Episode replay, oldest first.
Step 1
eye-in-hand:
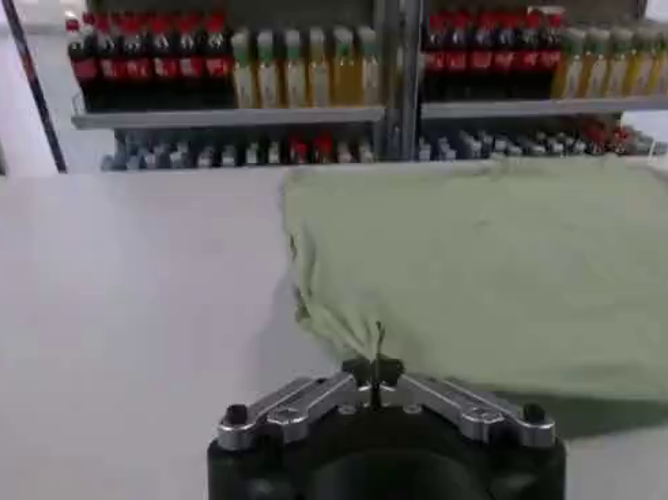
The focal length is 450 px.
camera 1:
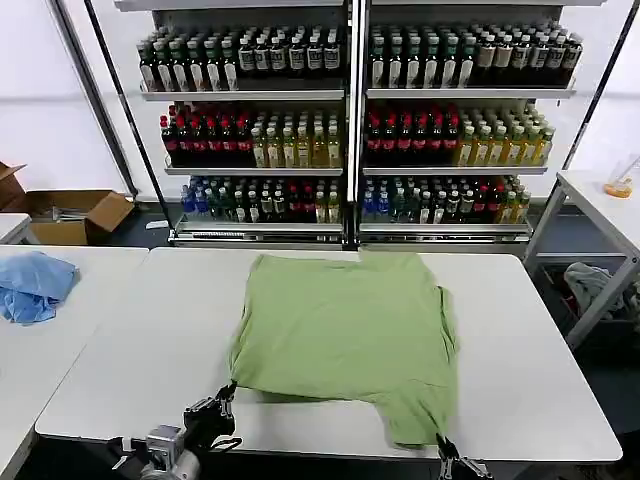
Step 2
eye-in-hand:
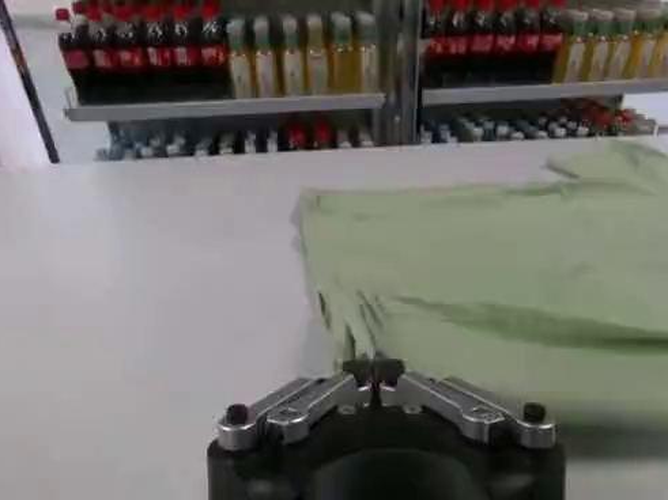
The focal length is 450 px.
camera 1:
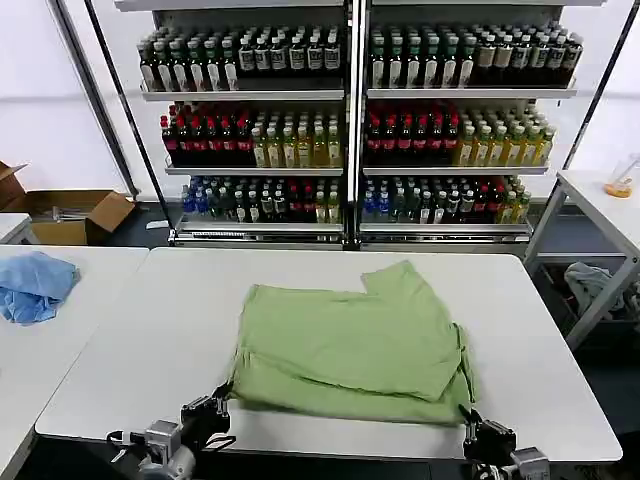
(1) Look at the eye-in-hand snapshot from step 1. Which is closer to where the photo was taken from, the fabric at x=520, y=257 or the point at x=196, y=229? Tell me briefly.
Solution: The fabric at x=520, y=257.
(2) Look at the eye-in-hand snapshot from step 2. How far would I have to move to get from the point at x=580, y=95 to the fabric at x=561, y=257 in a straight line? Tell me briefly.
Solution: Best guess: 120.6cm.
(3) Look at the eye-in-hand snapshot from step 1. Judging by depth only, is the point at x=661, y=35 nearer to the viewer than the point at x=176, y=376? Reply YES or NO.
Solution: NO
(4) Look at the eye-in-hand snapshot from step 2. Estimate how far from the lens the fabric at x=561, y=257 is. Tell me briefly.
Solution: Close to 38.9cm.
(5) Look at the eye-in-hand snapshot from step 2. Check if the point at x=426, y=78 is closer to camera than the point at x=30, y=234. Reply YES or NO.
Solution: NO
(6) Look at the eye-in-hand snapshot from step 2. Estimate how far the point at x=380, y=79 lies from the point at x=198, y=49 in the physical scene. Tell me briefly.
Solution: About 50.1cm, straight-line.
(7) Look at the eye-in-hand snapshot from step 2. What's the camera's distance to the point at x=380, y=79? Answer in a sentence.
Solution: It's 128.9cm away.
